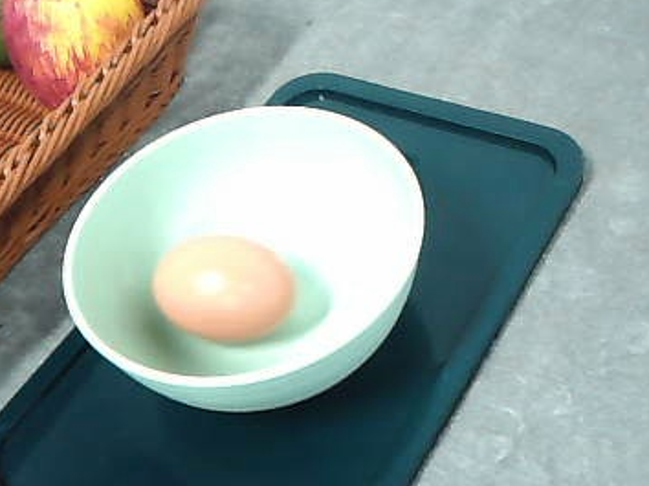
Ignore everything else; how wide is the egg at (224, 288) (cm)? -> approximately 5.5 cm
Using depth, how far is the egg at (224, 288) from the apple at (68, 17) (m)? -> approximately 0.166 m
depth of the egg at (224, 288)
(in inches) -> approximately 12.3 in
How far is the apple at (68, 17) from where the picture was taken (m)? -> approximately 0.382 m
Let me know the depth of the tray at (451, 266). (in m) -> approximately 0.351 m
